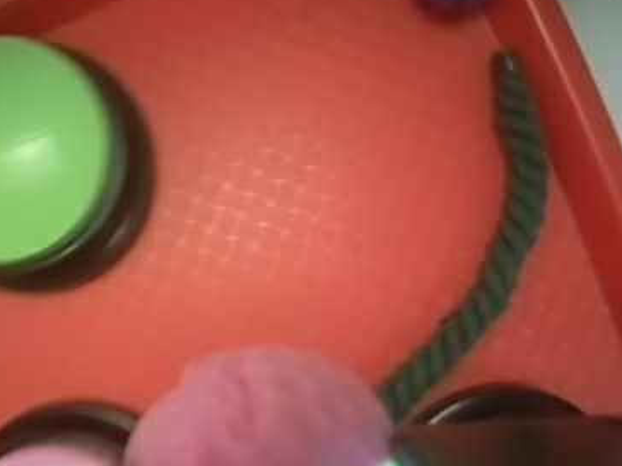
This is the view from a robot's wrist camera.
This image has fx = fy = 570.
Of the spot at x=28, y=101 and the spot at x=561, y=132, the camera is closer to the spot at x=28, y=101.
The spot at x=388, y=145 lies at roughly 21 centimeters from the camera.
The spot at x=609, y=359 has a depth from the camera of 21 centimeters.
Measured from the camera, the spot at x=602, y=161 is 20 centimeters away.
Going straight from the spot at x=74, y=0 to the spot at x=602, y=161 covers 19 centimeters.
Measured point to point, the spot at x=609, y=359 and the spot at x=388, y=145 are 11 centimeters apart.
